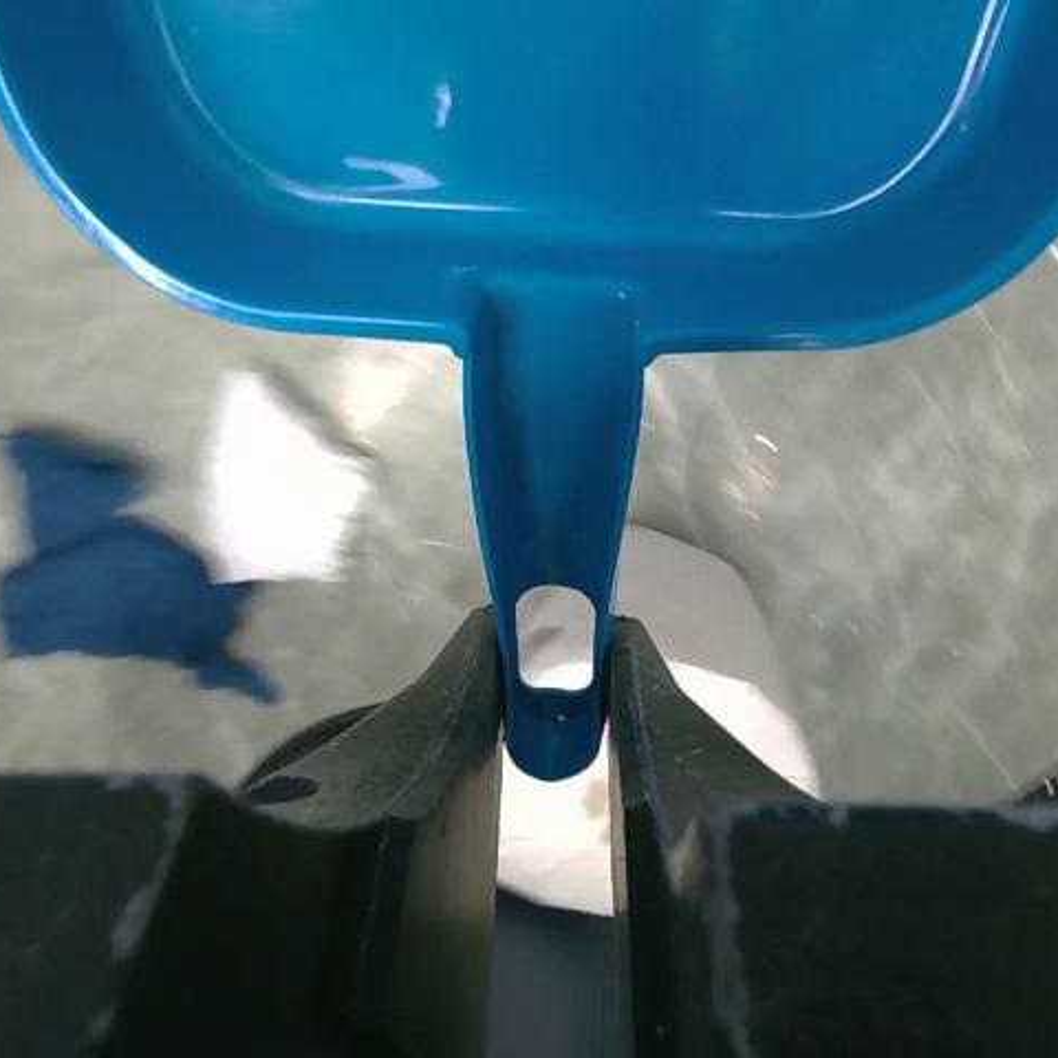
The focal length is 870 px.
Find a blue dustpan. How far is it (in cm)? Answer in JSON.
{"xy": [556, 188], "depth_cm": 11.8}
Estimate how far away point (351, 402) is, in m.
0.34
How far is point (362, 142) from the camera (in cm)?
11.7
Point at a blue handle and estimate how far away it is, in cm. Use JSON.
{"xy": [552, 353], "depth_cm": 10.6}
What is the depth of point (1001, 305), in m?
0.32
